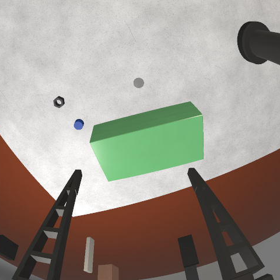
the nut near [57, 104] observed depth: 31 cm
range the cap near [79, 124] to the surface at [155, 143]: 15 cm
distance from the box near [149, 141] to the nut near [57, 104]: 19 cm
the box near [149, 141] depth (from camera): 31 cm
the surface at [236, 2]/the surface at [267, 156] farther from lens: the surface at [267, 156]
the cap near [79, 124] camera depth: 33 cm
